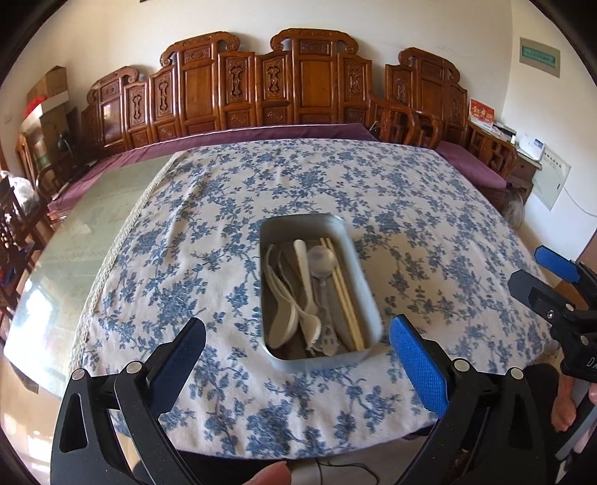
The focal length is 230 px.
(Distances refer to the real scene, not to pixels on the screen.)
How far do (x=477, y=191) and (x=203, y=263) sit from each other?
782 millimetres

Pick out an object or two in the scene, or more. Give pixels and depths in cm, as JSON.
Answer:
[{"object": "utensils", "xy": [310, 295], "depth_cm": 29.1}, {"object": "desk", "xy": [224, 224], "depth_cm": 40.6}, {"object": "tin", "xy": [366, 299], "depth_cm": 26.0}]

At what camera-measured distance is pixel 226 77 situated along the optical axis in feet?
3.332

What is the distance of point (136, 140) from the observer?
3.722 feet

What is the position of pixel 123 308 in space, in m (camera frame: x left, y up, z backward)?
(0.273, -0.086, -0.276)

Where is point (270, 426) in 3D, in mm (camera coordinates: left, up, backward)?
(29, -182, -191)

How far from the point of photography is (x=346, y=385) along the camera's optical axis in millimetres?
224

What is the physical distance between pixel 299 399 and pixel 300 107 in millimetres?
1399

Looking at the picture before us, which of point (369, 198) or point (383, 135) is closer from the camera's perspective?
point (369, 198)

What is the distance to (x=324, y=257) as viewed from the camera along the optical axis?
32.8 centimetres

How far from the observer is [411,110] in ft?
2.423

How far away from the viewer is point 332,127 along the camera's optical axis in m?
1.168

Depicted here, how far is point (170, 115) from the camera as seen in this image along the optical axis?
1091 mm

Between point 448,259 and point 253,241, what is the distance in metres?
0.350

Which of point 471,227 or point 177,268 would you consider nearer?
point 177,268

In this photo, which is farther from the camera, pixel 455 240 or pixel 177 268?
pixel 455 240

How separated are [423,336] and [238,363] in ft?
0.783

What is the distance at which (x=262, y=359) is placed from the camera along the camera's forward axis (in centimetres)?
24.5
